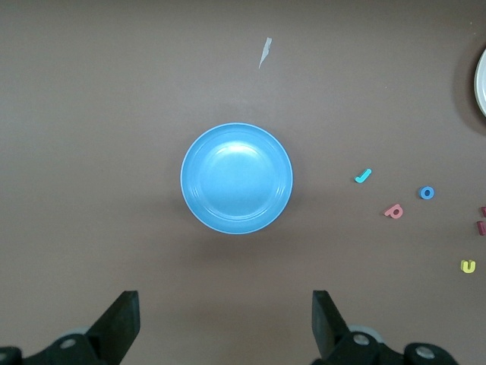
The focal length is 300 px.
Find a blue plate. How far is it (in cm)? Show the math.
Position in the image: (237, 169)
Edges: (236, 122), (236, 233)
Apparent span = 233 - 122 = 111 px
Real span ~ 19.8 cm
Depth = focal length * real span / apparent span = 300 * 19.8 / 111 = 53.5 cm
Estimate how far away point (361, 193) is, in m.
0.55
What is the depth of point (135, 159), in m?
0.54
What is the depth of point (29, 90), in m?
0.52
